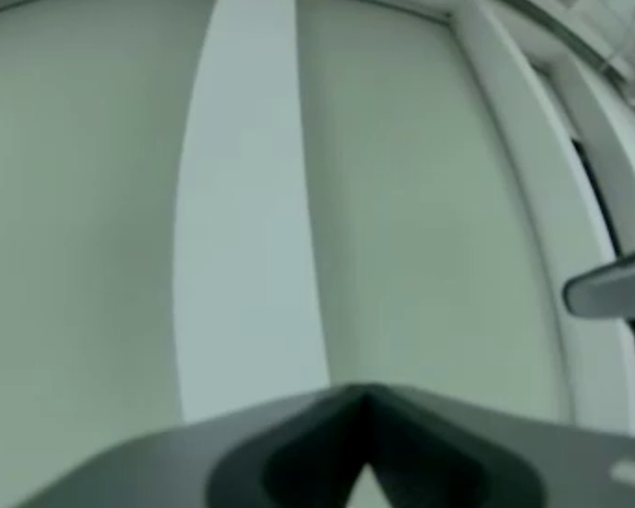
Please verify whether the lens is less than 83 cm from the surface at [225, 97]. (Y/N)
Y

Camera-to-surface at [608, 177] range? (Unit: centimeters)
99.1 cm

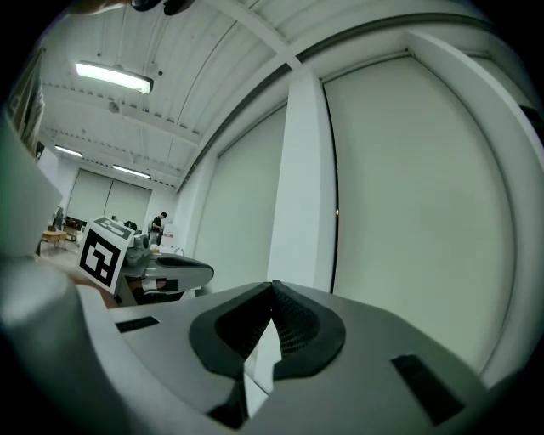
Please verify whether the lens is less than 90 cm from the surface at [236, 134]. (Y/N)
N

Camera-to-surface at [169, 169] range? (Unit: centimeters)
331.2 cm

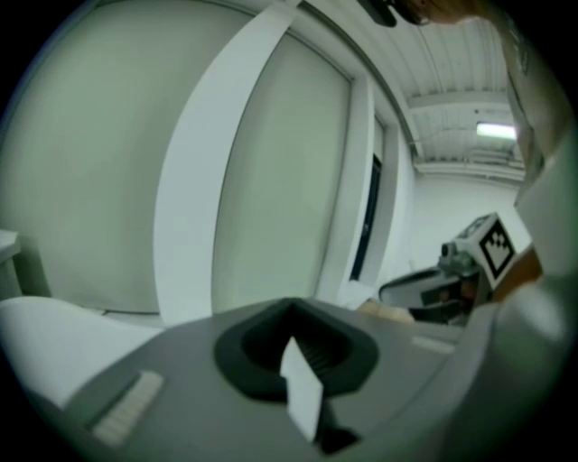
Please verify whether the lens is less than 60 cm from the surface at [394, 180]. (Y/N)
N

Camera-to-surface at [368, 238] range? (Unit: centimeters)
153.7 cm

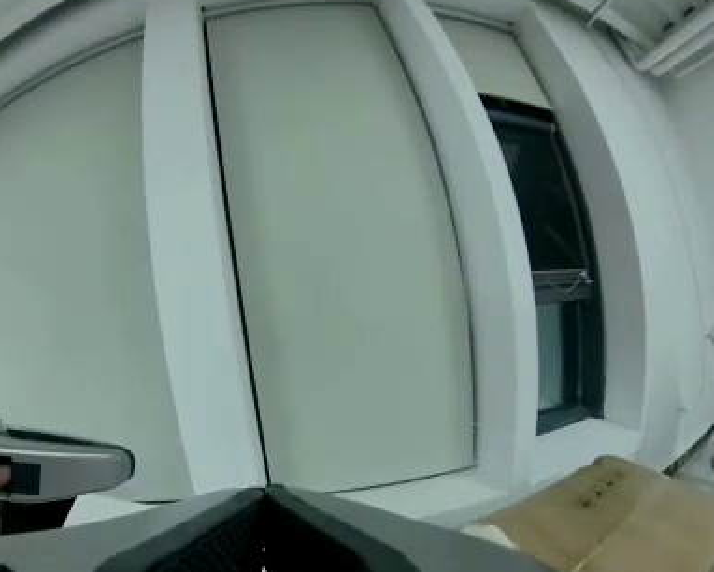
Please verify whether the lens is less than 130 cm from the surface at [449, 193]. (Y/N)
Y

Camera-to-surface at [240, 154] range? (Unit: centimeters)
92.4 cm

